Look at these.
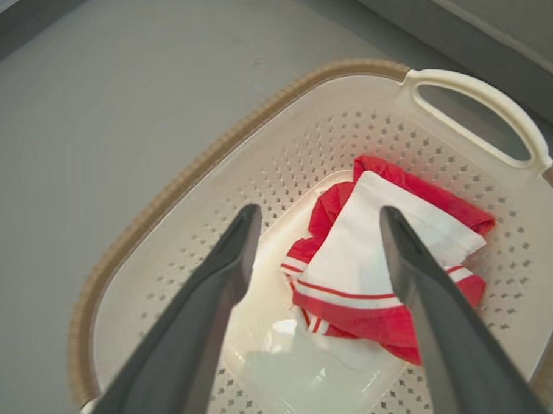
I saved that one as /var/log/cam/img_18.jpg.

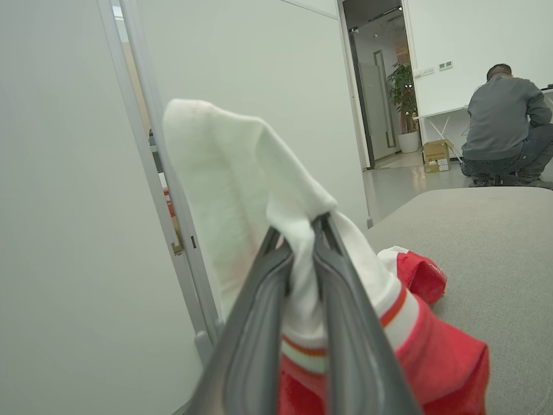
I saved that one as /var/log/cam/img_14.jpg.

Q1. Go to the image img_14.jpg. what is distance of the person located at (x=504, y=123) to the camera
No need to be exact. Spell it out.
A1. one hundred sixty-one centimetres

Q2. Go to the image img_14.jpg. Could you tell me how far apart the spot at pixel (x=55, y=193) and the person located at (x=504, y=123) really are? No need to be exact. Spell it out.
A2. two hundred seventeen centimetres

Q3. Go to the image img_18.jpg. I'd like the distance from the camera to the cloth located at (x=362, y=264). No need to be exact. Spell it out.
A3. twenty-six centimetres

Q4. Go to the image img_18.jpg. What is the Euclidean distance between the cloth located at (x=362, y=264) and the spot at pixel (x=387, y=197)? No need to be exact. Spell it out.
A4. six centimetres

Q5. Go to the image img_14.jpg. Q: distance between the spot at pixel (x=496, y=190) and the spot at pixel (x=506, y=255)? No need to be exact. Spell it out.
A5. fifty-five centimetres

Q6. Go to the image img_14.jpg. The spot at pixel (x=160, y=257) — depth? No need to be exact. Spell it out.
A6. seventy-four centimetres

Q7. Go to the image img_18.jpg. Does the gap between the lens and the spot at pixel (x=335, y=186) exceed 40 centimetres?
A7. no

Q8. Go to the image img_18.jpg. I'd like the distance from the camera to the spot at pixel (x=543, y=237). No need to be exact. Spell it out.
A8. twenty centimetres

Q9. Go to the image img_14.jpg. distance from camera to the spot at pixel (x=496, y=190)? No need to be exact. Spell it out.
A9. ninety-nine centimetres

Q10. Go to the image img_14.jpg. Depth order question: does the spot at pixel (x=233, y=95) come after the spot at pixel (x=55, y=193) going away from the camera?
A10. yes

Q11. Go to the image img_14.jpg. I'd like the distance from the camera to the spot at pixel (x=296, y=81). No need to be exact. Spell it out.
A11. one hundred six centimetres

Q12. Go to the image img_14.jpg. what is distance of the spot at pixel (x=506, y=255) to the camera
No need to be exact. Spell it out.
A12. fifty-seven centimetres

